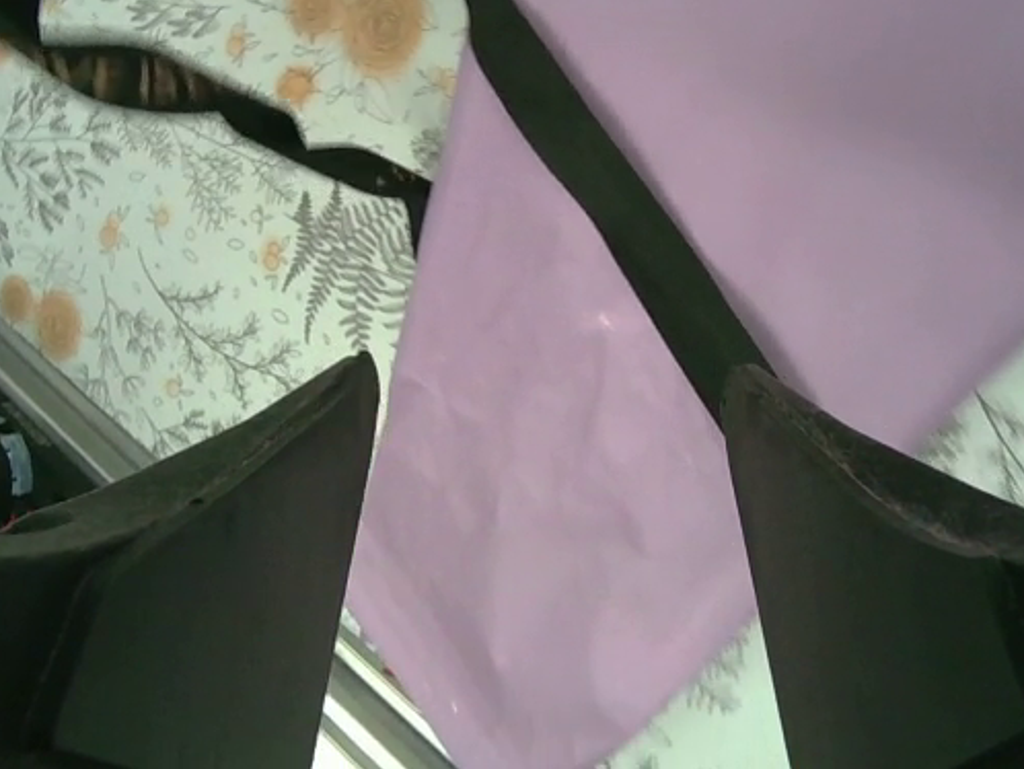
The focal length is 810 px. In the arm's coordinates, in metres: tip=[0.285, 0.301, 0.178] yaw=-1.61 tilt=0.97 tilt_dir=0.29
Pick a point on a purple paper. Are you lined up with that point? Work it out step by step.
Purple paper: at (897, 58)
Spot straight below the gripper: (715, 346)
Offset right in the image ≈ 0.056 m
Offset up in the image ≈ 0.089 m
Image right, in the arm's axes = (cos(yaw), sin(yaw)) = (cos(-1.61), sin(-1.61)) = (-0.039, -0.999)
Image up, in the arm's axes = (-sin(yaw), cos(yaw)) = (0.999, -0.039)
Move = offset right × image right + offset up × image up = 0.056 × (-0.039, -0.999) + 0.089 × (0.999, -0.039) = (0.087, -0.059) m
Target = tip + move = (0.285, 0.301) + (0.087, -0.059) = (0.372, 0.242) m
Distance to move = √(0.087² + (-0.059)²) = 0.105 m
Lined up (within 0.02 m)? 0.105 ≥ 0.02, so no
